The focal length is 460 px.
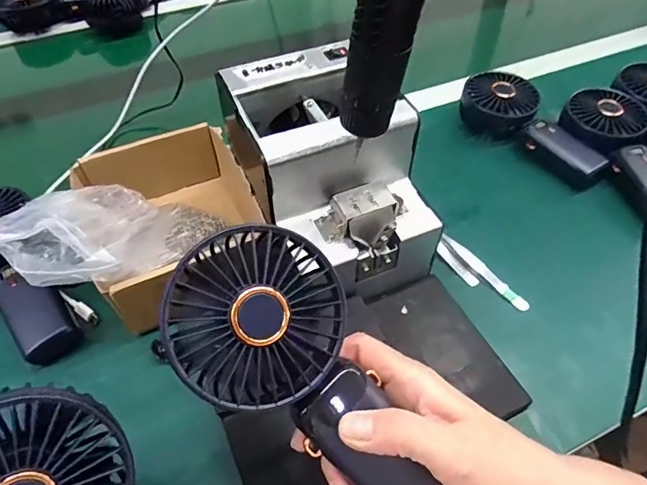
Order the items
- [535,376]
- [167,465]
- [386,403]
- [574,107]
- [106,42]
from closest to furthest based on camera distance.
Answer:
[386,403] → [167,465] → [535,376] → [574,107] → [106,42]

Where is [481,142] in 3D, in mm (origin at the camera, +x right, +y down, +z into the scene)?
(188, -119, 550)

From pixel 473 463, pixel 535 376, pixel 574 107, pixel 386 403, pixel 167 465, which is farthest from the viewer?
pixel 574 107

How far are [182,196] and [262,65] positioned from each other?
174 mm

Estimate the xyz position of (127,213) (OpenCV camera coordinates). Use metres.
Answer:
(-0.160, -0.024, 0.379)

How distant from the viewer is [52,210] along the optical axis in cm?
36.5

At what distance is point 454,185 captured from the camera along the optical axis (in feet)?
1.715

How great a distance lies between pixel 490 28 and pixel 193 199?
0.966 metres

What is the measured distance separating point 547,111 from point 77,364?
0.613m

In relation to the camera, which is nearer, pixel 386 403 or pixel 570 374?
pixel 386 403

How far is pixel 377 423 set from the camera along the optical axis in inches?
8.64

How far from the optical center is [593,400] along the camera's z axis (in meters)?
0.353

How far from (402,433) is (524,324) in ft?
0.761

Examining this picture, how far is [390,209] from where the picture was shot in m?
0.356

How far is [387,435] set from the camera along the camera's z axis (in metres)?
0.216

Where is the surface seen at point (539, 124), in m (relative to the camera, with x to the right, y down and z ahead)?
(0.243, -0.133, 0.521)

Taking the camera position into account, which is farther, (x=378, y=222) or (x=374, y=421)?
(x=378, y=222)

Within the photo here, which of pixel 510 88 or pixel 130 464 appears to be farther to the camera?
pixel 510 88

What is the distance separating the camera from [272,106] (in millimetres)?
394

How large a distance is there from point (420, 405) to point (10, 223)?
0.329 m

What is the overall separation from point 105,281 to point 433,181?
1.152 ft

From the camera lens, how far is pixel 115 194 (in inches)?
15.28

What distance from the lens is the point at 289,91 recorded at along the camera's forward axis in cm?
39.0
